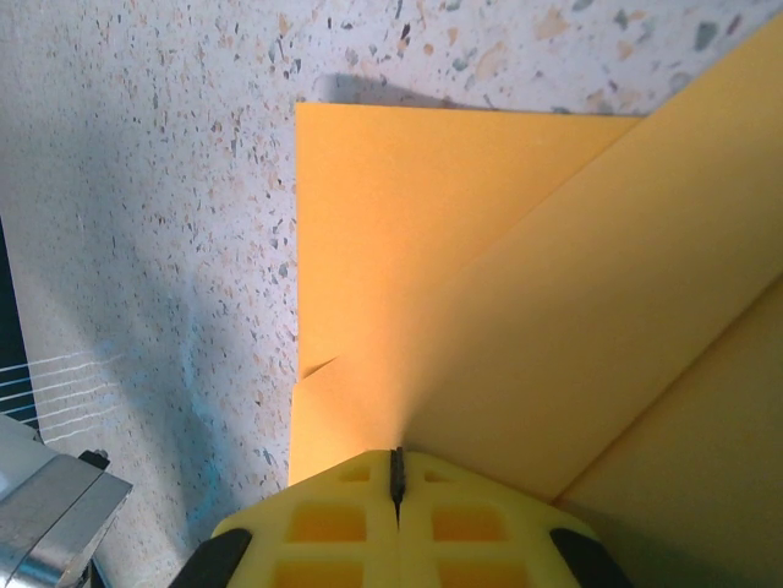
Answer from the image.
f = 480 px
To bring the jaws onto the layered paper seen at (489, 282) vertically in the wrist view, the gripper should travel 4.3 centimetres up.
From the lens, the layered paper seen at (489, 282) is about 7.2 centimetres away.
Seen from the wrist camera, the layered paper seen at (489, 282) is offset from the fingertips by 1.3 centimetres right.
